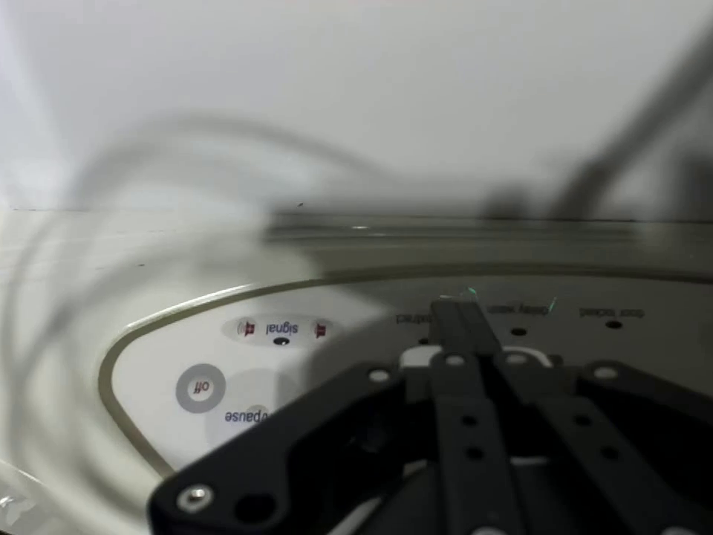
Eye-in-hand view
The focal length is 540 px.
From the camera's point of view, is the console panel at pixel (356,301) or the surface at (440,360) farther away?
console panel at pixel (356,301)

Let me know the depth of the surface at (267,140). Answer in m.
0.220

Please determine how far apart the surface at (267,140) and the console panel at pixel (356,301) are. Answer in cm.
7.4

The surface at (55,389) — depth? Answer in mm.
209

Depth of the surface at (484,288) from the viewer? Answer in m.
0.219

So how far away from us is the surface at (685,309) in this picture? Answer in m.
0.213

